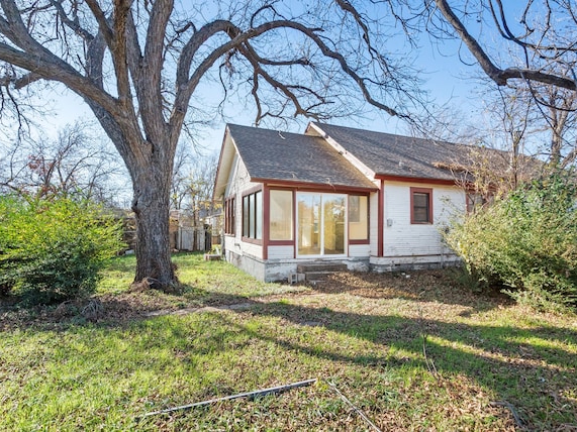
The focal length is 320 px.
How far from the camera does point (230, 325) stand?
5.01 m

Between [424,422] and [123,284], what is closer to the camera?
[424,422]

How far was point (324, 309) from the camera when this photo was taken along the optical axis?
19.7 ft

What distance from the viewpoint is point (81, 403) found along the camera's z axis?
2.87m

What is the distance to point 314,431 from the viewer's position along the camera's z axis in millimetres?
2481

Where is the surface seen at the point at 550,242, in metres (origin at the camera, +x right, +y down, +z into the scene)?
(4.78, 0.49, 5.61)

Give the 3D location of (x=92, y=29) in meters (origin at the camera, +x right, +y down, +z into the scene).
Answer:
(-5.14, -4.90, 8.46)

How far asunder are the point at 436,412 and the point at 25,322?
5.92m

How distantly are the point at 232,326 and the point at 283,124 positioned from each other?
740 cm

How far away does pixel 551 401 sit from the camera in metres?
2.88

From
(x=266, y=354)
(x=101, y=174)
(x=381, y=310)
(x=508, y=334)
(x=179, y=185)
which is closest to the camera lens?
(x=266, y=354)

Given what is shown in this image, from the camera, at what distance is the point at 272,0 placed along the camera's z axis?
7.95m

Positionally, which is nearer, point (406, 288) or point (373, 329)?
point (373, 329)

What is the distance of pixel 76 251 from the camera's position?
19.3 feet

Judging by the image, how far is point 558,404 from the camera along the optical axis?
9.29 feet

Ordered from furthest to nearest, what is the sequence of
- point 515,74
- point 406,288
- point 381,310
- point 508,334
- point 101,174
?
1. point 101,174
2. point 406,288
3. point 381,310
4. point 508,334
5. point 515,74

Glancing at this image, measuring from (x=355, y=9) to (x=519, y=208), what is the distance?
532cm

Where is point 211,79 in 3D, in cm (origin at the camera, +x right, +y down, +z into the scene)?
(-236, -424, 983)

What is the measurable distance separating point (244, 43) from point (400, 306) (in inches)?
315

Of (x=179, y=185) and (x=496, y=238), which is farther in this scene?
(x=179, y=185)

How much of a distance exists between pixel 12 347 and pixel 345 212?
26.5ft

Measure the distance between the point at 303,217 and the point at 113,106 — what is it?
5.68 m

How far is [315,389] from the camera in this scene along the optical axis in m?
3.04
